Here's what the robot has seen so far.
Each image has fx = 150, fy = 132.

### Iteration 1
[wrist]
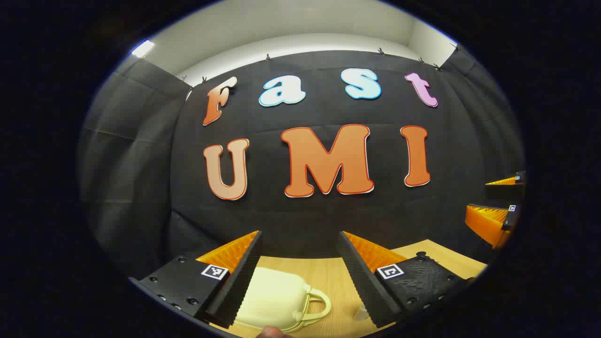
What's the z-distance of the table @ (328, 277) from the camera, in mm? About 449mm.
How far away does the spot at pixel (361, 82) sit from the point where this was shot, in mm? About 594mm.
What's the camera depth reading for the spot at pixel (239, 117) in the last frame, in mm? About 685mm.
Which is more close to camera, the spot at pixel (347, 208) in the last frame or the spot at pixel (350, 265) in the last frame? The spot at pixel (350, 265) in the last frame.

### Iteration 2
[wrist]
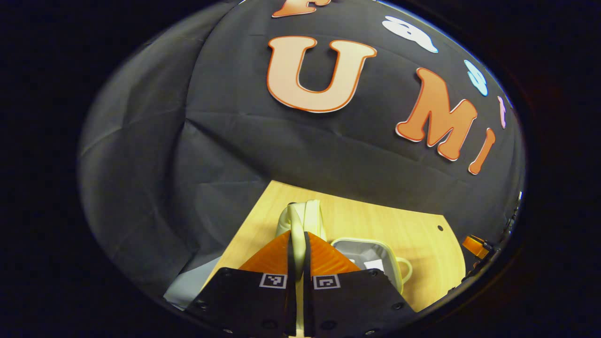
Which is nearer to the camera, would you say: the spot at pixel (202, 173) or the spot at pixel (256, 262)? The spot at pixel (256, 262).
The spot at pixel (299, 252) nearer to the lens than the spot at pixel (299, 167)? Yep.
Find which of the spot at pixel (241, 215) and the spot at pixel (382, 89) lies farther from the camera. The spot at pixel (241, 215).

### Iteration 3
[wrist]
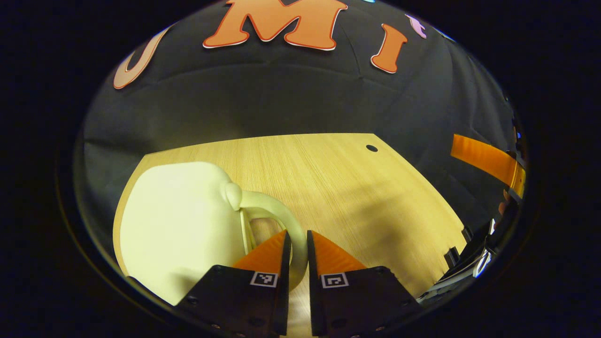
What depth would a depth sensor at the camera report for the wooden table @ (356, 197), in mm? About 404mm.
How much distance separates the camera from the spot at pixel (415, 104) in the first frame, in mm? About 526mm.

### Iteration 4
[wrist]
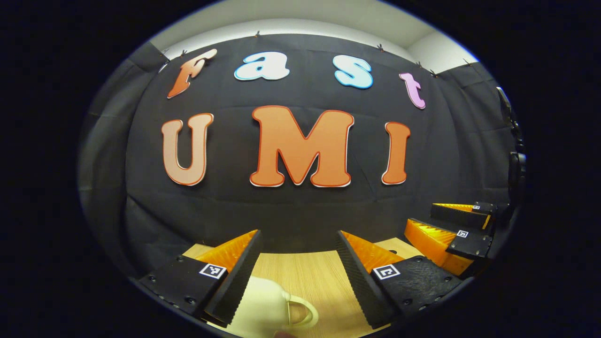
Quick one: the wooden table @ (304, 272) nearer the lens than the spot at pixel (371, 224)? Yep.
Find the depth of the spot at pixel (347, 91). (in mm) About 536mm.
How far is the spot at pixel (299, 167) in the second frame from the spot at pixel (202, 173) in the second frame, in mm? About 466mm.
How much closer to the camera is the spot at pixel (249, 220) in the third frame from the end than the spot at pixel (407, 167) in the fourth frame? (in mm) 136mm.
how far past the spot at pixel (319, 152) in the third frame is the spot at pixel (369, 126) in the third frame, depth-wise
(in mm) About 154mm.
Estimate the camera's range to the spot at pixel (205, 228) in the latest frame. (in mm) About 562mm.
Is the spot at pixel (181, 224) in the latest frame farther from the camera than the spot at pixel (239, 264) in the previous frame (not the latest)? Yep.
